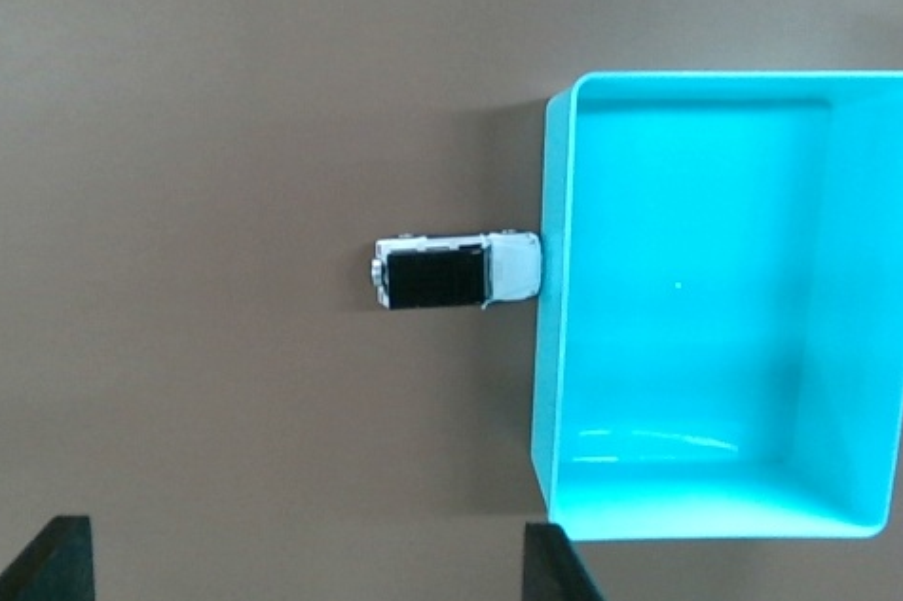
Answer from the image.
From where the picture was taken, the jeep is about 53.3 cm away.
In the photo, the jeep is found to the right of the gripper.
